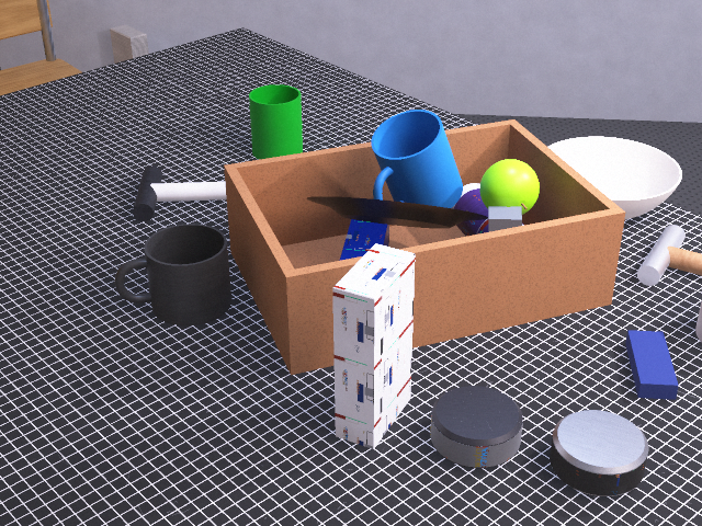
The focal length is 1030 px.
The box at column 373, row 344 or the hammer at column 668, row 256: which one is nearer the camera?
The box.
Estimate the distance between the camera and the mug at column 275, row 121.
Approximately 57.0 inches.
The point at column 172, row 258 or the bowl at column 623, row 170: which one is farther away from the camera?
The bowl at column 623, row 170.
